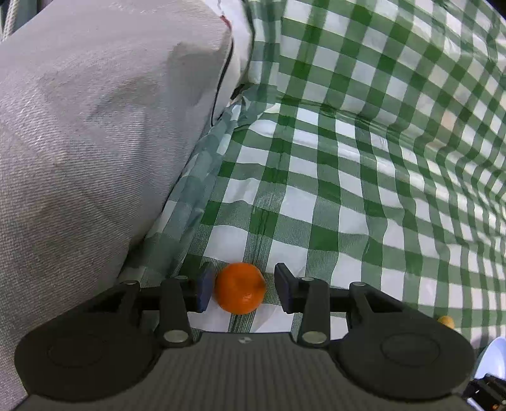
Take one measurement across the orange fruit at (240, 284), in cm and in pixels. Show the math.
Real span ≈ 3.8 cm
Opposite edges: (240, 262), (240, 314)
Apparent span = 314 - 262 = 52 px
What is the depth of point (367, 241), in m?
0.218
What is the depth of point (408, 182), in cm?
28.2
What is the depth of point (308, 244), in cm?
20.7
